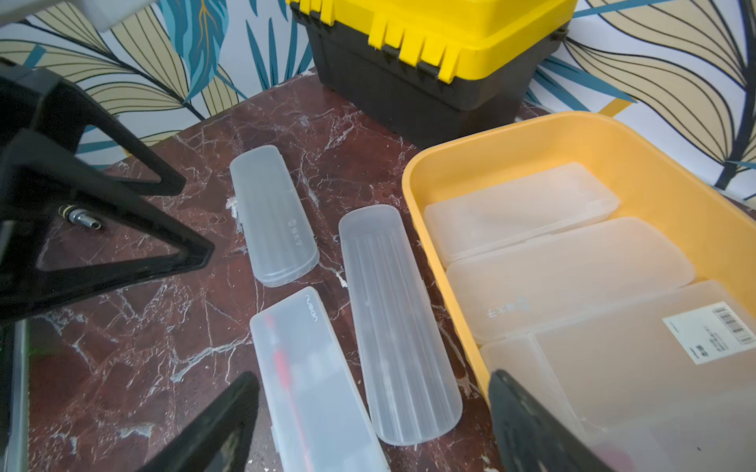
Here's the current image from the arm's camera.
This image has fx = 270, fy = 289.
[INFO] tool tip to the yellow tray located at x=662, y=195 along axis: 18.1 centimeters
[INFO] side offset from the gripper to the yellow tray located at x=662, y=195: 27.7 centimeters right
